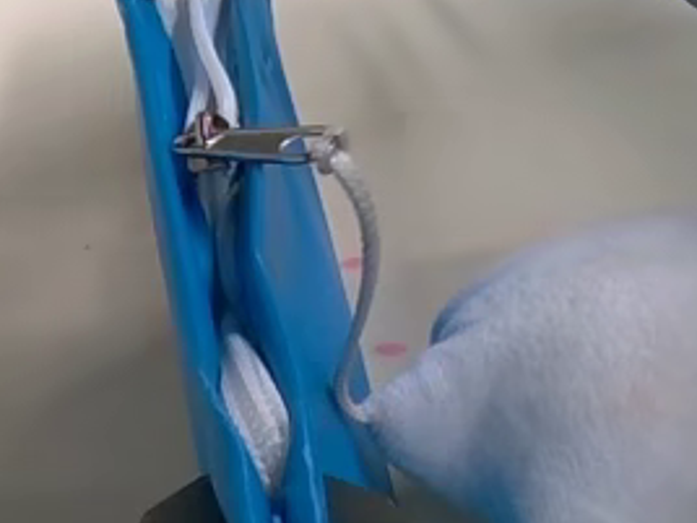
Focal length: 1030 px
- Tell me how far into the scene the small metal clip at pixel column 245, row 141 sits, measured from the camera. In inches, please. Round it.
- 4 in.
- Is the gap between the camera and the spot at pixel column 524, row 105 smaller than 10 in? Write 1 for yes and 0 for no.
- 0
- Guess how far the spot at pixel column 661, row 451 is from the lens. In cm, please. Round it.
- 13 cm.
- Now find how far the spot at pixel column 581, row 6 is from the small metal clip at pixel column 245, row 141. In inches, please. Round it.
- 11 in.
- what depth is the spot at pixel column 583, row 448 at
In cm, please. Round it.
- 13 cm.
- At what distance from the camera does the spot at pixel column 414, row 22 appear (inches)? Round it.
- 15 in.
